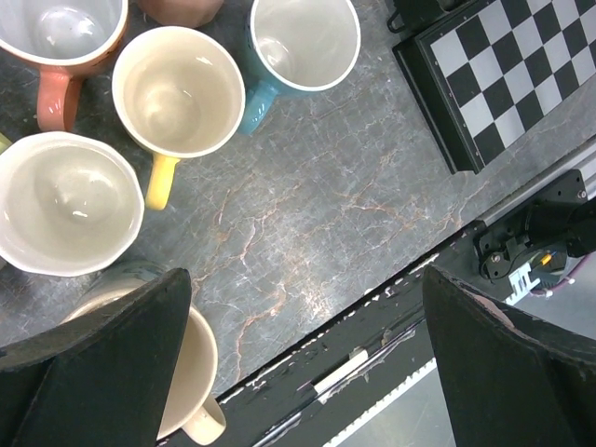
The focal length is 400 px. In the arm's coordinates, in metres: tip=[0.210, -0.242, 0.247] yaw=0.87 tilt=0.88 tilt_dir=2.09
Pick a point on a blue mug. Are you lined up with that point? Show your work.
Blue mug: at (302, 46)
Going straight down, the gripper lands at: (208, 228)
Gap right in the image ~ 0.076 m
Gap up in the image ~ 0.157 m
Image right, in the arm's axes = (cos(yaw), sin(yaw)) = (cos(0.87), sin(0.87)) = (0.645, 0.764)
Image up, in the arm's axes = (-sin(yaw), cos(yaw)) = (-0.764, 0.645)
Move = gap right * image right + gap up * image up = 0.076 * (0.645, 0.764) + 0.157 * (-0.764, 0.645) = (-0.071, 0.159) m
Target = tip + move = (0.210, -0.242) + (-0.071, 0.159) = (0.139, -0.083) m
Length of the move = sqrt((-0.071)**2 + 0.159**2) = 0.174 m
Lined up (within 0.02 m)? 0.174 >= 0.02, so no
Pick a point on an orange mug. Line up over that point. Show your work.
Orange mug: at (60, 34)
Going straight down, the gripper lands at: (208, 228)
Gap right in the image ~ -0.109 m
Gap up in the image ~ 0.154 m
Image right, in the arm's axes = (cos(yaw), sin(yaw)) = (cos(0.87), sin(0.87)) = (0.645, 0.764)
Image up, in the arm's axes = (-sin(yaw), cos(yaw)) = (-0.764, 0.645)
Move = gap right * image right + gap up * image up = -0.109 * (0.645, 0.764) + 0.154 * (-0.764, 0.645) = (-0.188, 0.016) m
Target = tip + move = (0.210, -0.242) + (-0.188, 0.016) = (0.022, -0.226) m
Length of the move = sqrt((-0.188)**2 + 0.016**2) = 0.189 m
Lined up before moving (within 0.02 m)? 0.189 >= 0.02, so no
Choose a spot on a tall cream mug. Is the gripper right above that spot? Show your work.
Tall cream mug: at (179, 93)
Going straight down, the gripper lands at: (208, 228)
Gap right in the image ~ -0.023 m
Gap up in the image ~ 0.115 m
Image right, in the arm's axes = (cos(yaw), sin(yaw)) = (cos(0.87), sin(0.87)) = (0.645, 0.764)
Image up, in the arm's axes = (-sin(yaw), cos(yaw)) = (-0.764, 0.645)
Move = gap right * image right + gap up * image up = -0.023 * (0.645, 0.764) + 0.115 * (-0.764, 0.645) = (-0.103, 0.057) m
Target = tip + move = (0.210, -0.242) + (-0.103, 0.057) = (0.107, -0.185) m
Length of the move = sqrt((-0.103)**2 + 0.057**2) = 0.118 m
Lined up (within 0.02 m)? 0.118 >= 0.02, so no
